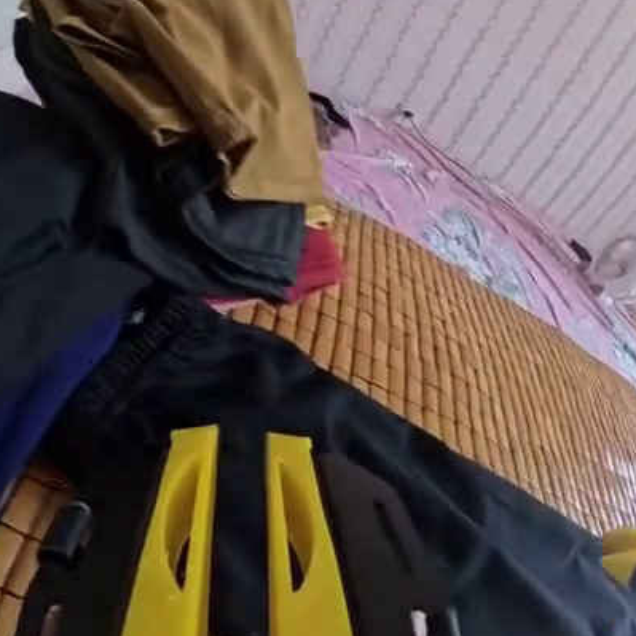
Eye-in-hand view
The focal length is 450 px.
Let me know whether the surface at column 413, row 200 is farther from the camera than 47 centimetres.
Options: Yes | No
Yes
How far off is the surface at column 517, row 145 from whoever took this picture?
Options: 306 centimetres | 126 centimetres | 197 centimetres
197 centimetres
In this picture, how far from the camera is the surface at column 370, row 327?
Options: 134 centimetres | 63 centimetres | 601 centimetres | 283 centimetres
63 centimetres
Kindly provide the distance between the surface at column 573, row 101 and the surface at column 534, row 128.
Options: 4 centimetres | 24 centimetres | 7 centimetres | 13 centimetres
24 centimetres
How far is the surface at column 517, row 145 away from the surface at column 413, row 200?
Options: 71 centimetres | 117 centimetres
117 centimetres
